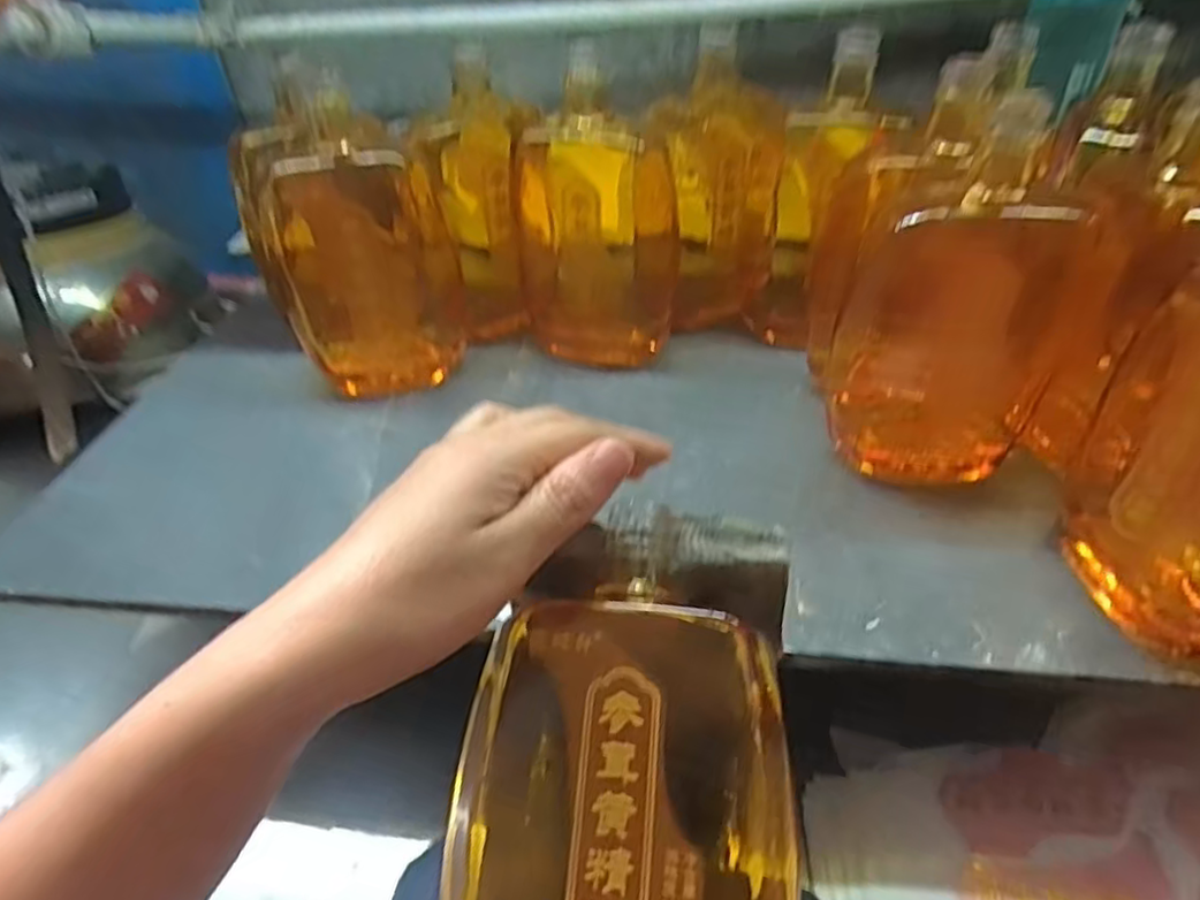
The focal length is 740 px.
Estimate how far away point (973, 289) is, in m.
0.359
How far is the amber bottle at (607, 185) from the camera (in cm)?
51.8
